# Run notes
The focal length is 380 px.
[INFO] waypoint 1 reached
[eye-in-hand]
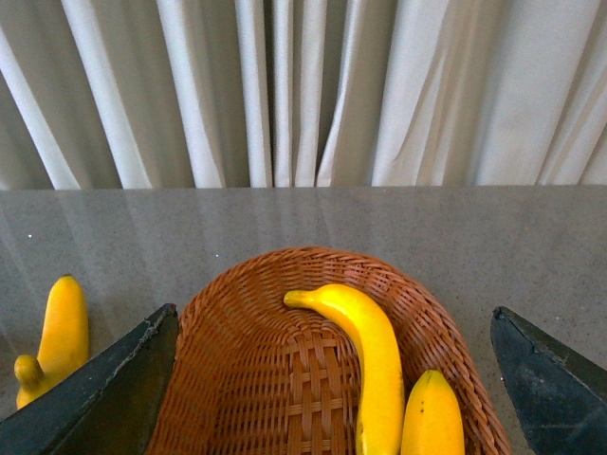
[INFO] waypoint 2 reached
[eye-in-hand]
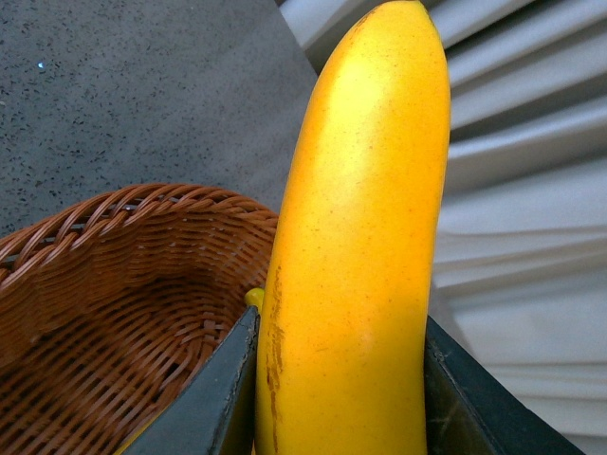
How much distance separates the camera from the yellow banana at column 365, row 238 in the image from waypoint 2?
From where the picture was taken, the yellow banana at column 365, row 238 in the image from waypoint 2 is about 7.3 cm away.
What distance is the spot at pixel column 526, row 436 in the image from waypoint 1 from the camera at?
From the lens, the spot at pixel column 526, row 436 in the image from waypoint 1 is about 8.6 cm away.
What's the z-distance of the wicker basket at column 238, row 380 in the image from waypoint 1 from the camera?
The range from the camera to the wicker basket at column 238, row 380 in the image from waypoint 1 is 32.3 cm.
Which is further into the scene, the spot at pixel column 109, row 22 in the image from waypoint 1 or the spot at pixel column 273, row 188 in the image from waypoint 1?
Of the spot at pixel column 109, row 22 in the image from waypoint 1 and the spot at pixel column 273, row 188 in the image from waypoint 1, the one with the larger depth is the spot at pixel column 273, row 188 in the image from waypoint 1.
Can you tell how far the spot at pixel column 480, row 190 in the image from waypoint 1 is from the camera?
The picture puts the spot at pixel column 480, row 190 in the image from waypoint 1 at a depth of 63.7 cm.
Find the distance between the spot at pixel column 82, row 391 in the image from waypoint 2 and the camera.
Seen from the camera, the spot at pixel column 82, row 391 in the image from waypoint 2 lies at a depth of 17.2 cm.
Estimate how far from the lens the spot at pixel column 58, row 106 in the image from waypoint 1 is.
The distance from the camera to the spot at pixel column 58, row 106 in the image from waypoint 1 comes out to 59.2 cm.
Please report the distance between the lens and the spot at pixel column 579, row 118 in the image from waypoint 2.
The spot at pixel column 579, row 118 in the image from waypoint 2 is at a depth of 36.0 cm.
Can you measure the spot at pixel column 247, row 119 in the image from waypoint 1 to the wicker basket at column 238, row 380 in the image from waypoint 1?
The distance from the spot at pixel column 247, row 119 in the image from waypoint 1 to the wicker basket at column 238, row 380 in the image from waypoint 1 is 40.7 cm.
